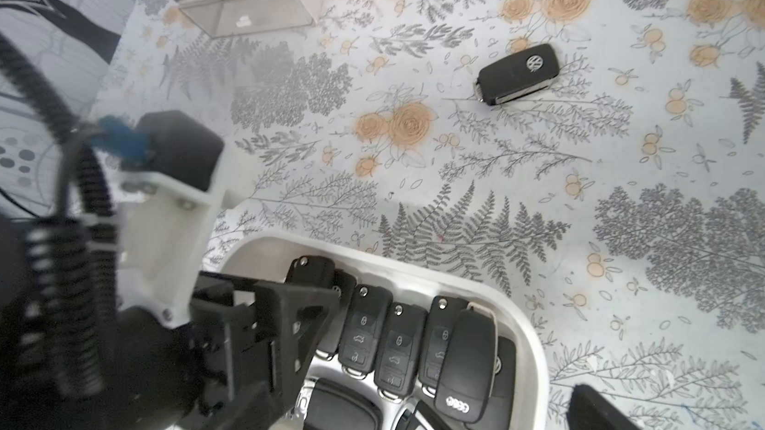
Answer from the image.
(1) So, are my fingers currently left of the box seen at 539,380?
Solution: Yes.
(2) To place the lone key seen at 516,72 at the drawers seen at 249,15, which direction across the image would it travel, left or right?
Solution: left
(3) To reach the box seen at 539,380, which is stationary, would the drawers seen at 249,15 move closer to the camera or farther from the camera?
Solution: closer
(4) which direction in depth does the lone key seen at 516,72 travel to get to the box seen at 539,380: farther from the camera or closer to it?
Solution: closer
